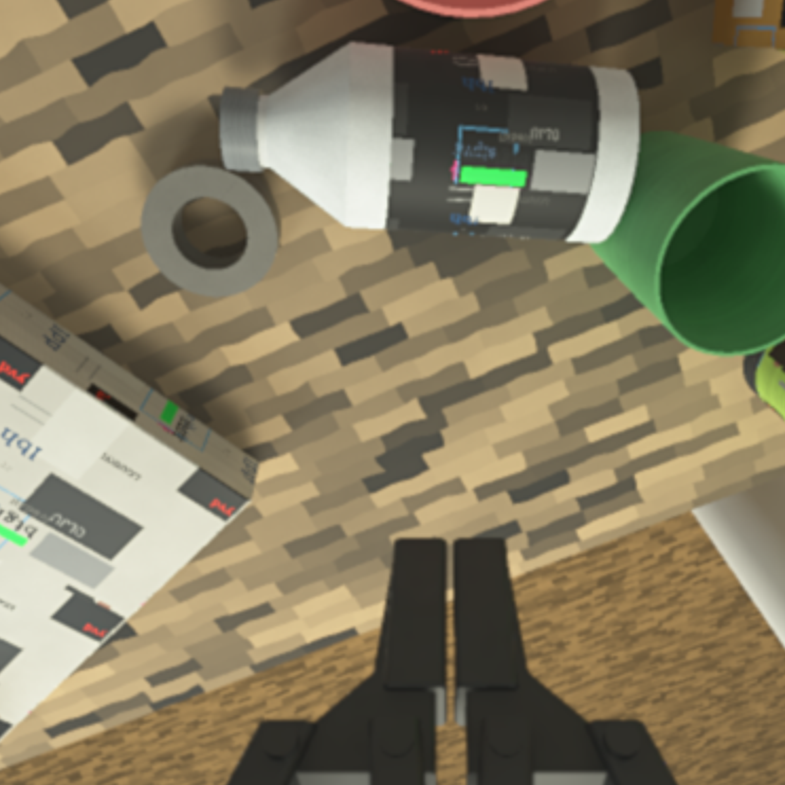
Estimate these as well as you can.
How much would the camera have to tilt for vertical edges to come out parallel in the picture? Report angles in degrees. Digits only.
62
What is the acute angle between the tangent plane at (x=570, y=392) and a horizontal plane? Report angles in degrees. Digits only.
0
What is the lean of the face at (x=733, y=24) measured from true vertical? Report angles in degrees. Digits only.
0
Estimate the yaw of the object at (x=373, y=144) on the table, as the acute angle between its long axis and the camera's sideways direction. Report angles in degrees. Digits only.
3
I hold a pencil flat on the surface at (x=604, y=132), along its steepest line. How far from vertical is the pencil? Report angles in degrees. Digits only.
66
